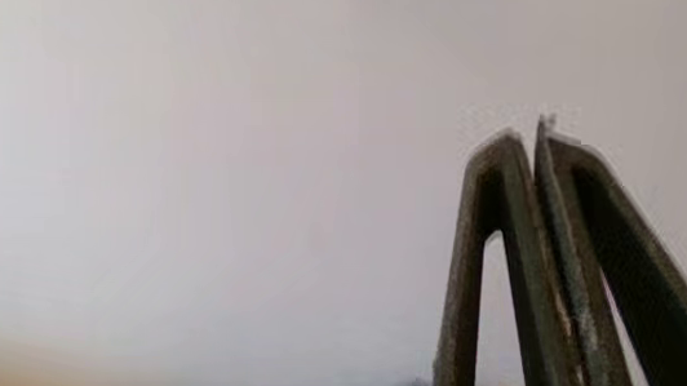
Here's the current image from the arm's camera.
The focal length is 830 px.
How far into the scene is the spot at pixel (x=145, y=203), counting from the camera? Answer: 760 millimeters
Of the two, the spot at pixel (x=527, y=53) and the spot at pixel (x=159, y=172), which is closest to the camera? Answer: the spot at pixel (x=527, y=53)
The spot at pixel (x=29, y=112) — depth? Answer: 722 millimeters
What is the distance between the camera and the spot at pixel (x=26, y=67)? Answer: 697 millimeters
Checking: how far is the spot at pixel (x=29, y=112) from the spot at pixel (x=26, y=67)? Answer: 43 millimeters
